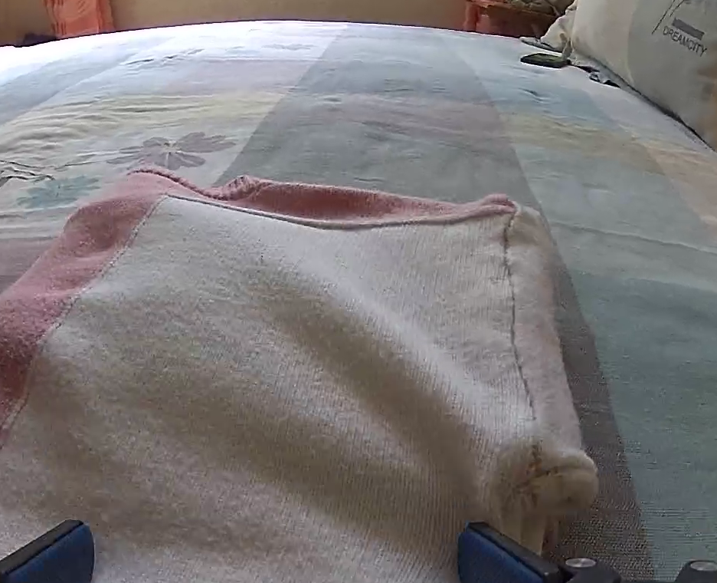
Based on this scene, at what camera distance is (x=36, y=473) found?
0.13 meters

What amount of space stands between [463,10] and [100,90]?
1849 millimetres

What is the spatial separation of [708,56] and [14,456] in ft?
2.91

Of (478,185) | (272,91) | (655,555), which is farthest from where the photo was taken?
(272,91)

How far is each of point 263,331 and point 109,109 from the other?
0.58m

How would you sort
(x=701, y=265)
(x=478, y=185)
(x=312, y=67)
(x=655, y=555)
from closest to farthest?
(x=655, y=555) → (x=701, y=265) → (x=478, y=185) → (x=312, y=67)

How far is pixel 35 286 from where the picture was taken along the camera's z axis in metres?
0.19

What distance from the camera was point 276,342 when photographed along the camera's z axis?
0.550ft

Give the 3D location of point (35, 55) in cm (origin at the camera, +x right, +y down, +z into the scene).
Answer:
(-75.1, -61.7, 117.6)

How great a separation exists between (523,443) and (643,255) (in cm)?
27.2

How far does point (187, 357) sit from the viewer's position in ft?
0.52

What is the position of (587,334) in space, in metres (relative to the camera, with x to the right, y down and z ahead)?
(0.116, 0.018, 0.277)

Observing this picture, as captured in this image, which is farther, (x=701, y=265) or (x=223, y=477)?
(x=701, y=265)

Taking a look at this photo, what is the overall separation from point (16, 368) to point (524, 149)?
48.4 cm

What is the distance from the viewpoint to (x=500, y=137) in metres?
0.55

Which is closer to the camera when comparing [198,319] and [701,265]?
[198,319]

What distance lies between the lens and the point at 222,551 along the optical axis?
0.413 feet

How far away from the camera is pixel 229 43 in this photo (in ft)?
3.40

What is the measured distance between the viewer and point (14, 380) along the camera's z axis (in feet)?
0.49

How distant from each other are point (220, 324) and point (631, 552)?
15.8 centimetres

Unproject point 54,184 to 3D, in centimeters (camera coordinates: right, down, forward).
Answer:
(-25.0, -9.9, 43.6)

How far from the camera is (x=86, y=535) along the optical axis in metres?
0.12

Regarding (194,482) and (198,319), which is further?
(198,319)
